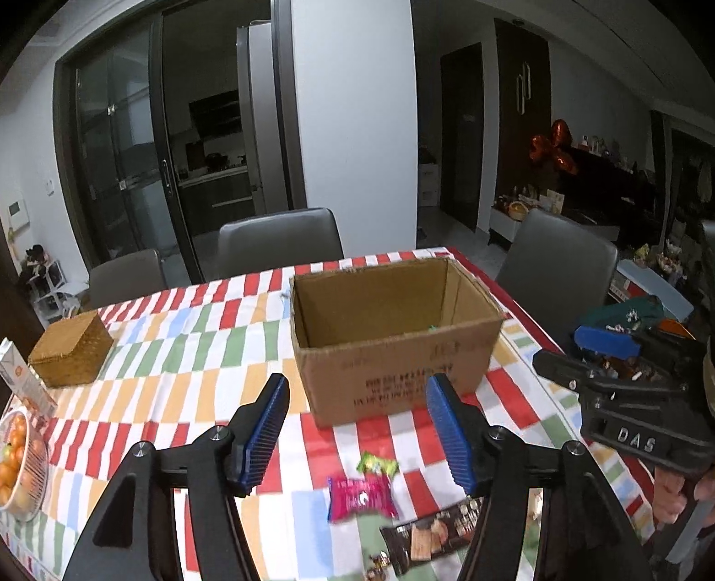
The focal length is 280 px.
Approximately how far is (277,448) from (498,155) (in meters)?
2.678

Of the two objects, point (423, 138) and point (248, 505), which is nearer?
point (248, 505)

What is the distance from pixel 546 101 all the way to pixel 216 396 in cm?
318.5

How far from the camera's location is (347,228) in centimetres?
150.2

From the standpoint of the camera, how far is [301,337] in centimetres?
34.1

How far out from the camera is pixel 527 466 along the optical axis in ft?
0.192

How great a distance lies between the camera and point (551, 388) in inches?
13.84

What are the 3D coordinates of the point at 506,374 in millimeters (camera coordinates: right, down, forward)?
(238, 131, 390)

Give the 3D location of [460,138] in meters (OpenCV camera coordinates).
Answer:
(1.186, -1.773, 2.775)

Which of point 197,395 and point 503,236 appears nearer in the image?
point 197,395

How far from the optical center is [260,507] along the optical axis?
0.240 metres

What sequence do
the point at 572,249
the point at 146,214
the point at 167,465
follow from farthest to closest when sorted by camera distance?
the point at 146,214, the point at 572,249, the point at 167,465

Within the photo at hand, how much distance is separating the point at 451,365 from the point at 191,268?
1.683 m

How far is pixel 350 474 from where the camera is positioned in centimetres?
28.2

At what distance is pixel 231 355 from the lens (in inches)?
18.13

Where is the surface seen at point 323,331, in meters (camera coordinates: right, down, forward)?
(-0.052, 0.062, 0.427)

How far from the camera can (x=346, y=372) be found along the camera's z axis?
10.93 inches

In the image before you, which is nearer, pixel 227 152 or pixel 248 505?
pixel 248 505

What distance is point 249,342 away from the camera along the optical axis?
48.9cm

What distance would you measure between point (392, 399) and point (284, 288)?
1.341ft

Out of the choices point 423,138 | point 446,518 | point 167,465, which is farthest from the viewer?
point 423,138

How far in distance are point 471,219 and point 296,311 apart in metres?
2.972

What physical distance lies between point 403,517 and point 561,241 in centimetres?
83.5
